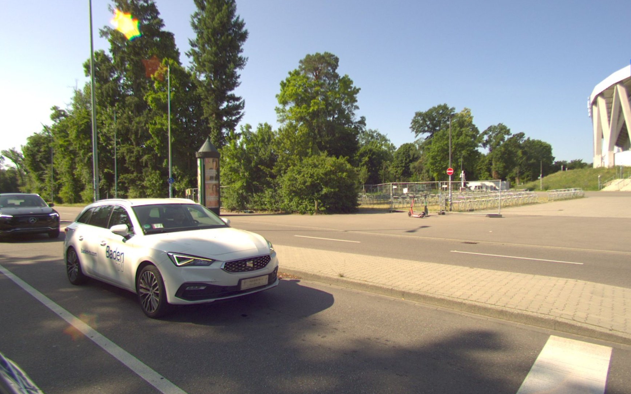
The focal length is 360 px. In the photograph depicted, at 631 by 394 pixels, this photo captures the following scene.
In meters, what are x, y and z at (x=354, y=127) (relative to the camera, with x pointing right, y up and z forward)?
(5.80, 9.99, 53.79)

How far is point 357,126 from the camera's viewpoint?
5379cm

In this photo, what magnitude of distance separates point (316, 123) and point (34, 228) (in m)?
39.5

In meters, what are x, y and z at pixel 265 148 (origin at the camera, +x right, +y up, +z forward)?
(-3.99, 3.74, 28.50)

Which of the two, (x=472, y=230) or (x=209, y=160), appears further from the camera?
(x=209, y=160)

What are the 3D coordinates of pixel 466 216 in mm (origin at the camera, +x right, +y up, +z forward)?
(8732, -1087, 21438)

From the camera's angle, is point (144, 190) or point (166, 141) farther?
point (144, 190)

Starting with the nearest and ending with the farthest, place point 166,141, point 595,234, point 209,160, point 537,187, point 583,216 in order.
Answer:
1. point 595,234
2. point 583,216
3. point 209,160
4. point 166,141
5. point 537,187

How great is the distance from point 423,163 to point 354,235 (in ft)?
226

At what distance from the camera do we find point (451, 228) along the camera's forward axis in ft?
52.7

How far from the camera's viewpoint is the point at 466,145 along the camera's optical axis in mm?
74470

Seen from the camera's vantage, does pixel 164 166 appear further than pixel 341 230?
Yes

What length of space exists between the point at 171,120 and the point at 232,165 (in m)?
14.8

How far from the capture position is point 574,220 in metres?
17.7

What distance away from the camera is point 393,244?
11694 millimetres

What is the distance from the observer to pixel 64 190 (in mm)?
65396

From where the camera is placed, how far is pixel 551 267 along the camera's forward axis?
7628mm

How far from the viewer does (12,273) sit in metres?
6.75

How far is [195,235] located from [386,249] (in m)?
6.53

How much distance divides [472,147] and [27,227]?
75573 mm

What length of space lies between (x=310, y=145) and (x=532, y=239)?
17.8 m

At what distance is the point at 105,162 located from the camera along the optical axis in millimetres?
47110

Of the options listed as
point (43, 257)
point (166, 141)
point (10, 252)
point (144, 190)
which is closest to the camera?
point (43, 257)
